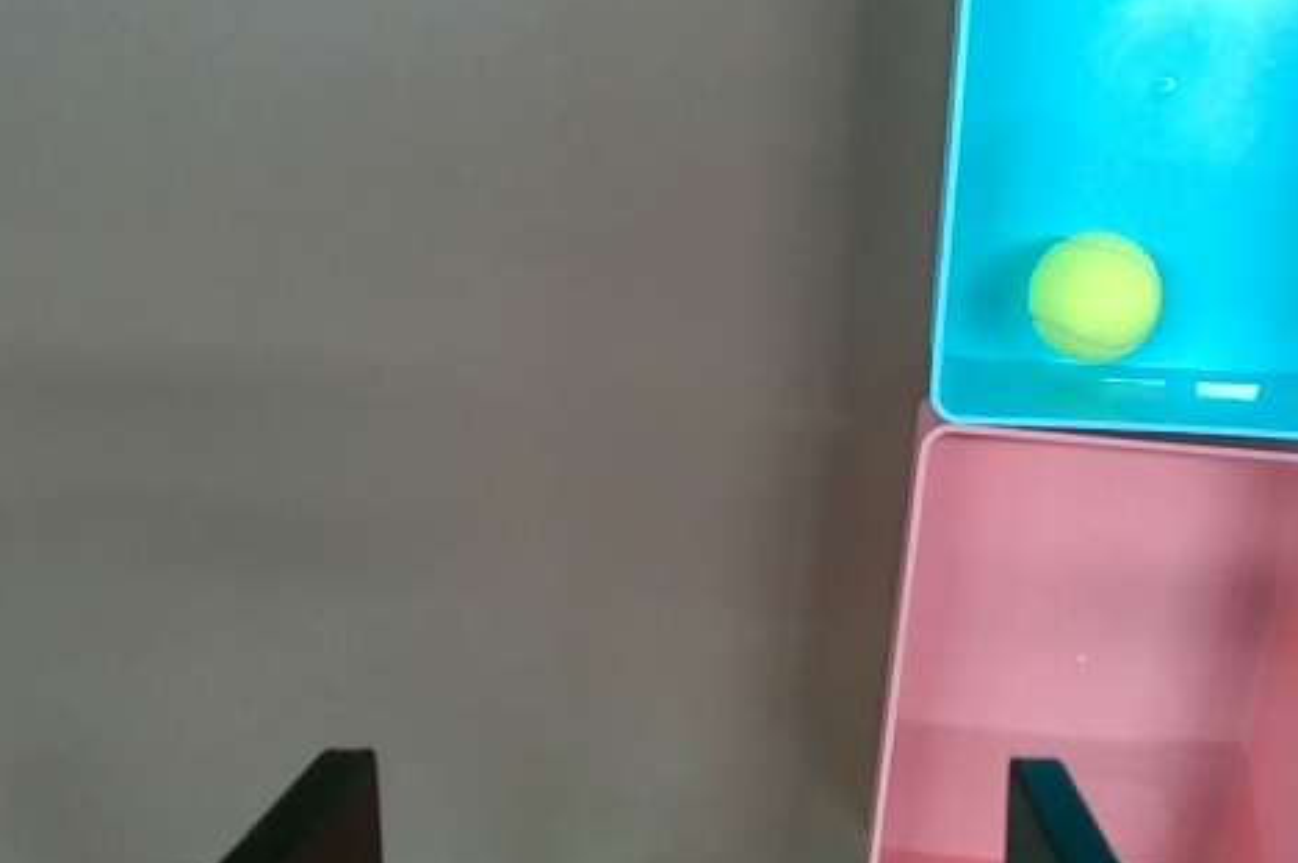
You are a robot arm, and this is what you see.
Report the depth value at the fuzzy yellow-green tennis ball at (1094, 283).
About 52.8 centimeters.
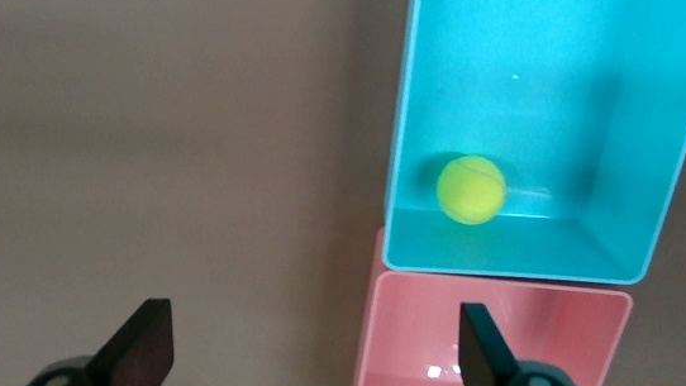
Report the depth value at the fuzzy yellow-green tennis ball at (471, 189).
About 45.6 centimeters.
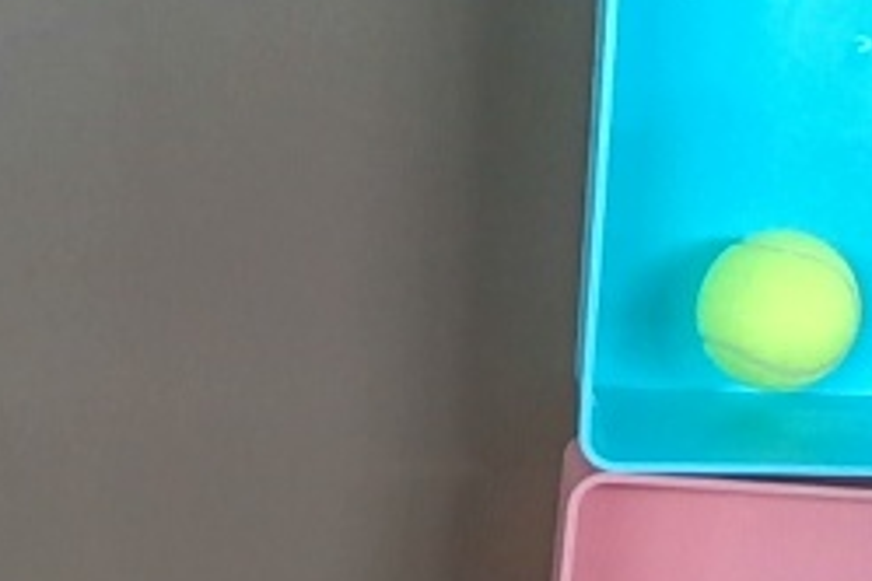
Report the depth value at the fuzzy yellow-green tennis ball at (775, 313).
About 54.2 centimeters.
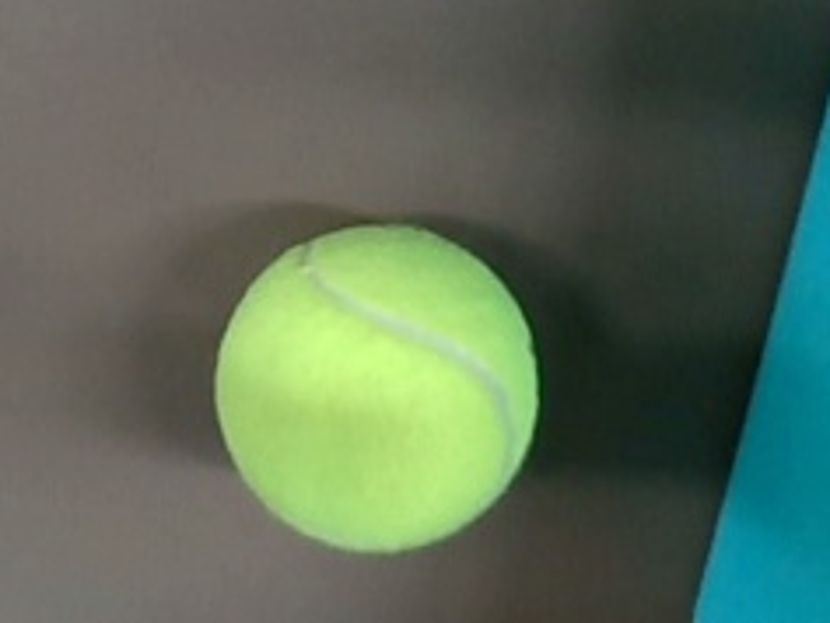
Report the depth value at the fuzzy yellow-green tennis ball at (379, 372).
About 25.8 centimeters.
